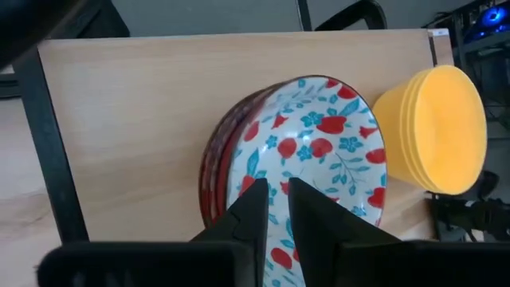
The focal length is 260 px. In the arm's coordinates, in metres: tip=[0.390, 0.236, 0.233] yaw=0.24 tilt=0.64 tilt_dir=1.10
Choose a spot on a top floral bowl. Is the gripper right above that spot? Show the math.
Top floral bowl: at (319, 160)
Spot straight below the gripper: (217, 186)
Error right in the picture: about 0.061 m
Error up in the picture: about 0.018 m
Picture right, in the arm's axes = (cos(yaw), sin(yaw)) = (cos(0.24), sin(0.24)) = (0.971, 0.238)
Picture up, in the arm's axes = (-sin(yaw), cos(yaw)) = (-0.238, 0.971)
Move = error right * picture right + error up * picture up = 0.061 * (0.971, 0.238) + 0.018 * (-0.238, 0.971) = (0.055, 0.032) m
Target = tip + move = (0.390, 0.236) + (0.055, 0.032) = (0.445, 0.268) m
Distance to move = sqrt(0.055^2 + 0.032^2) = 0.064 m
Lined up (within 0.02 m)? 0.064 >= 0.02, so no
